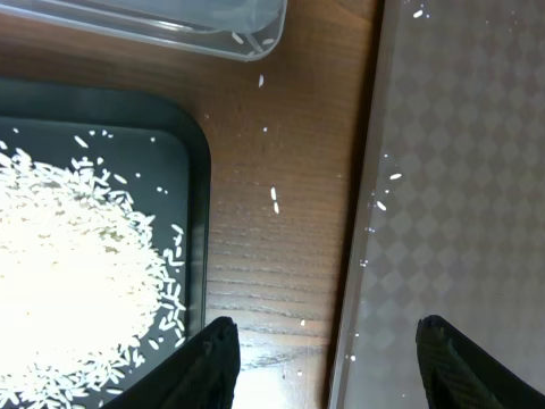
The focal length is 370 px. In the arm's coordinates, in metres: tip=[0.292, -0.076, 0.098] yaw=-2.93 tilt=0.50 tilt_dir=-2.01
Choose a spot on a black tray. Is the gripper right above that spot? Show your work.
Black tray: at (31, 114)
Going straight down, the gripper lands at: (258, 254)
Offset right in the picture ≈ -0.100 m
Offset up in the picture ≈ 0.068 m
Picture right, in the arm's axes = (cos(yaw), sin(yaw)) = (cos(-2.93), sin(-2.93)) = (-0.978, -0.210)
Picture up, in the arm's axes = (-sin(yaw), cos(yaw)) = (0.210, -0.978)
Move = offset right × picture right + offset up × picture up = -0.100 × (-0.978, -0.210) + 0.068 × (0.210, -0.978) = (0.112, -0.046) m
New position = tip + move = (0.292, -0.076) + (0.112, -0.046) = (0.404, -0.122) m
Distance to move = √(0.112² + (-0.046)²) = 0.121 m
Lined up (within 0.02 m)? 0.121 ≥ 0.02, so no
